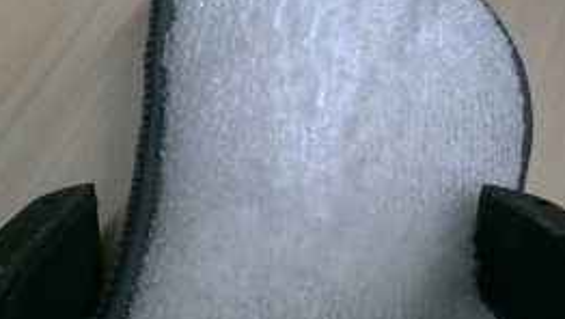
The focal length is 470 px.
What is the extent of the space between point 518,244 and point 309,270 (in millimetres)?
37

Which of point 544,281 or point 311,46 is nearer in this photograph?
point 544,281

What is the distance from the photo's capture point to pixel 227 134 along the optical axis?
0.094 metres

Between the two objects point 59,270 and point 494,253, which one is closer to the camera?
point 59,270

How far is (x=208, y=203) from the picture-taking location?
0.290ft

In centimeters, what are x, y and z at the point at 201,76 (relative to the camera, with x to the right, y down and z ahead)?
(-1.7, -1.7, 9.7)

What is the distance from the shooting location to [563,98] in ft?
0.460

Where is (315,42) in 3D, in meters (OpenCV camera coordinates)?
(0.007, -0.026, 0.105)

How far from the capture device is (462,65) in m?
0.111

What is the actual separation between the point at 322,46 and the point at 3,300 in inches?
3.09

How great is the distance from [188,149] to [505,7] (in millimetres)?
112

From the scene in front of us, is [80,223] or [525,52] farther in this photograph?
[525,52]

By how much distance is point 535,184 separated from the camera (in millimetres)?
128

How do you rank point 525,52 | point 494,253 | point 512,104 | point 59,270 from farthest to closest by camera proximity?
point 525,52
point 512,104
point 494,253
point 59,270

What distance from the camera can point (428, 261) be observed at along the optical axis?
92 millimetres

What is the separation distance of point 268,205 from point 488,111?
0.055 m

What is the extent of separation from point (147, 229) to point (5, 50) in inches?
2.63

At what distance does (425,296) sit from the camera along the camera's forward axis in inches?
3.54

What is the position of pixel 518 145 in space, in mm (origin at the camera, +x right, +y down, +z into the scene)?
(52, -3, 108)

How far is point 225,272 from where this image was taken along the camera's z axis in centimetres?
8.4

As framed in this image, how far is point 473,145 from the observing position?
10.4 cm

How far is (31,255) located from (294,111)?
57mm

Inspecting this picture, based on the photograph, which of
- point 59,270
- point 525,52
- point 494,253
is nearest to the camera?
point 59,270
